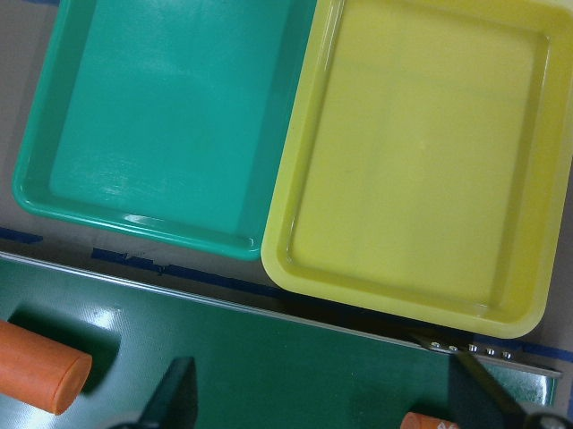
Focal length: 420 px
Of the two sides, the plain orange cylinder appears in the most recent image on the left.
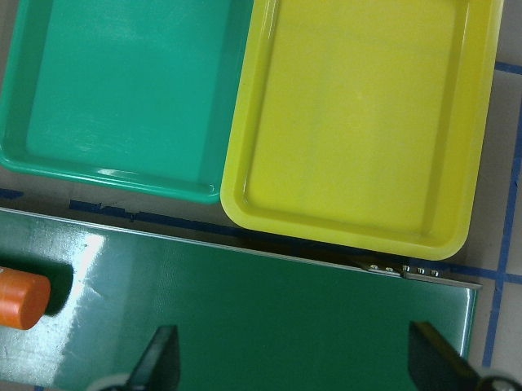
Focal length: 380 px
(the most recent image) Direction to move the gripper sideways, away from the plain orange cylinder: right.
